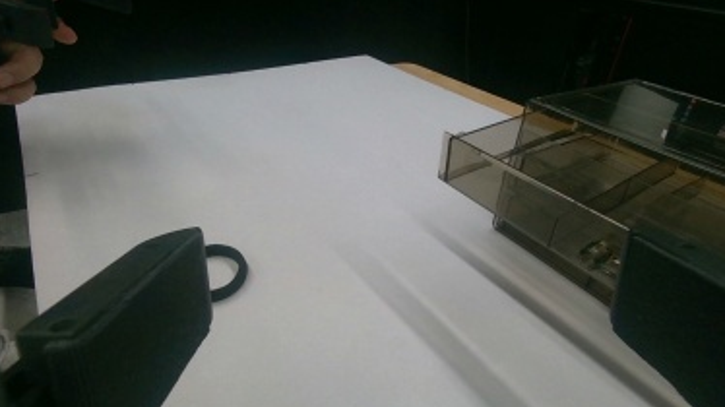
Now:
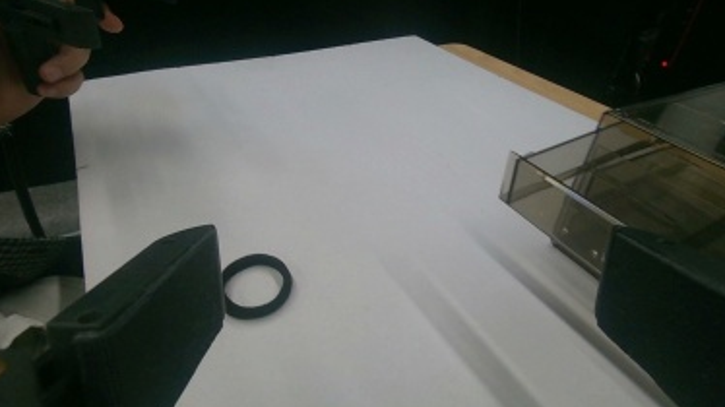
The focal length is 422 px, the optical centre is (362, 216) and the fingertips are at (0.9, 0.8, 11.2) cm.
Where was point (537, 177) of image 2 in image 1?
[473, 155]
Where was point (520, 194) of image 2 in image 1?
[457, 173]
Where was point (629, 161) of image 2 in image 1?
[557, 146]
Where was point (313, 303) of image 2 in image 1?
[268, 287]
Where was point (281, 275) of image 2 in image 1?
[236, 263]
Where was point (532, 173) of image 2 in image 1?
[467, 151]
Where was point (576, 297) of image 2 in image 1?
[520, 274]
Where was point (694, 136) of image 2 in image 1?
[608, 121]
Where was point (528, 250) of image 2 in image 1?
[472, 234]
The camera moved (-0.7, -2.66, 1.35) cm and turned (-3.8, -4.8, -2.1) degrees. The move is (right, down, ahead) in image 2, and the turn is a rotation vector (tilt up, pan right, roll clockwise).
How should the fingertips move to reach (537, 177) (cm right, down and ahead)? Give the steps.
Match in image 1: (473, 155)
Lens distortion: small
Corrected for the turn = (473, 155) rotated by (3.8, 4.8, 2.1) degrees = (516, 129)
Parallax in y = 129 - 177 = -48 px
Pixels from centre = 129 - 216 = -87 px
Depth = (focal length · move down - pixels from centre · move ahead) / parallax = (422 · (-2.66) - (-87) · 1.35) / (-48) = (-1122.52 - (-117.45)) / (-48) = -1005.07 / (-48) = 20.9 cm
Right of the camera = (x - centre x) · depth / focal length = (537 - 362) · 20.9 / 422 = 8.7 cm
Down from the camera = (y - centre y) · depth / focal length = (177 - 216) · 20.9 / 422 = -1.9 cm
Offset = (right, down, depth) - fingertips = (8.7, -1.9, 20.9) - (0.9, 0.8, 11.2) = (7.8, -2.7, 9.7) cm
Between the fingers? no
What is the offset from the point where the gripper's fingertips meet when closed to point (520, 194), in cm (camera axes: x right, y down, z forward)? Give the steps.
Match in image 1: (457, 173)
Lens distortion: small
Corrected for the turn = (457, 173) rotated by (3.8, 4.8, 2.1) degrees = (498, 147)
Parallax in y = 147 - 194 = -47 px
Pixels from centre = 147 - 216 = -69 px
Depth = (focal length · move down - pixels from centre · move ahead) / parallax = (422 · (-2.66) - (-69) · 1.35) / (-47) = (-1122.52 - (-93.15)) / (-47) = -1029.37 / (-47) = 21.9 cm
Right of the camera = (x - centre x) · depth / focal length = (520 - 362) · 21.9 / 422 = 8.2 cm
Down from the camera = (y - centre y) · depth / focal length = (194 - 216) · 21.9 / 422 = -1.1 cm
Offset = (right, down, depth) - fingertips = (8.2, -1.1, 21.9) - (0.9, 0.8, 11.2) = (7.3, -1.9, 10.7) cm
Between the fingers? no
